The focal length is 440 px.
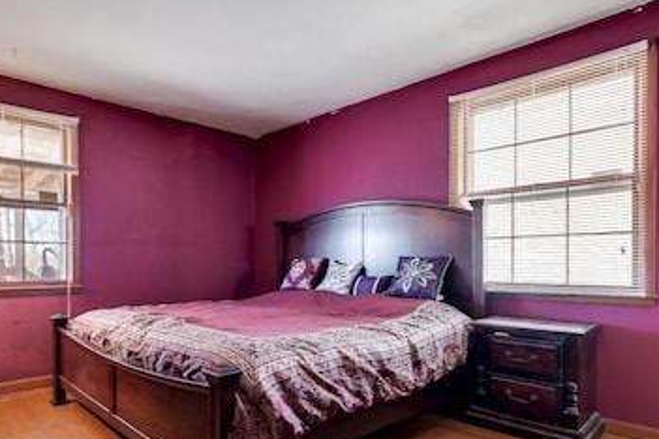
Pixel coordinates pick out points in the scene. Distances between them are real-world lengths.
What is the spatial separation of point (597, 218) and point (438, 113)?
4.51 feet

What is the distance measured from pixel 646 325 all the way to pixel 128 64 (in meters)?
3.79

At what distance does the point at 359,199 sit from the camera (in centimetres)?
425

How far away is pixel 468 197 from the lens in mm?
3572

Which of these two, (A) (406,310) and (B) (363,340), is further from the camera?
(A) (406,310)

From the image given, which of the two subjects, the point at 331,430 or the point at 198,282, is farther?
the point at 198,282

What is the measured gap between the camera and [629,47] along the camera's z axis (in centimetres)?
306

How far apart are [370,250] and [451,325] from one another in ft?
3.88

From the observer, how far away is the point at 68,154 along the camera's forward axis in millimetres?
3550

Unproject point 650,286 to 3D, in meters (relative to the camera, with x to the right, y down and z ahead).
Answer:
(1.80, 0.42, 2.87)

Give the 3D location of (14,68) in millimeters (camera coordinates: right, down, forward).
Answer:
(-2423, -1146, 3136)

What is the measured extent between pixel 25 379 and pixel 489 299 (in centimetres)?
365

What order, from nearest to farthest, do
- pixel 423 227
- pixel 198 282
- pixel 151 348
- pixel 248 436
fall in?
pixel 248 436, pixel 151 348, pixel 423 227, pixel 198 282

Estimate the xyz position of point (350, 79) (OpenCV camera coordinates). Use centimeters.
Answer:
(11, -112, 386)

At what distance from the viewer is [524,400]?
276cm

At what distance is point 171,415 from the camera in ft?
5.82

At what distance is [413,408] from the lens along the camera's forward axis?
2632mm

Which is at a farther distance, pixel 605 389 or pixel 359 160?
pixel 359 160

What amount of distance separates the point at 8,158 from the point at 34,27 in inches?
44.9

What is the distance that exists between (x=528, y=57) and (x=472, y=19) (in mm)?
650

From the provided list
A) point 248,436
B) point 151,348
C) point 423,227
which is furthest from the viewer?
point 423,227

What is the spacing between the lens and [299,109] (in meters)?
4.50

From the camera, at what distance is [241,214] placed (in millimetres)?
5039
